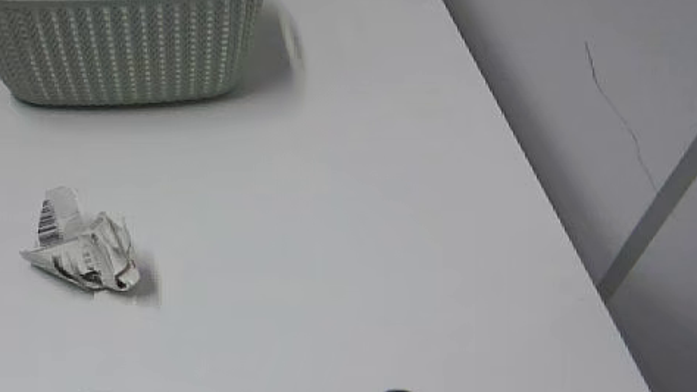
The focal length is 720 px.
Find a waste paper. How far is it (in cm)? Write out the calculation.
Pixel: (83, 250)
Edge pixels: (72, 283), (103, 212)
Size in pixels = √((103 - 72)² + (283 - 212)²) = 77 px
Real size ≈ 4.6 cm
Distance from the camera = focal length × real size / size in pixels = 720 × 4.6 / 77 = 43.0 cm
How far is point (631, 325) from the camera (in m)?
0.453
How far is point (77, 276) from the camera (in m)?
0.416
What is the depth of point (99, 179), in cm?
48.2
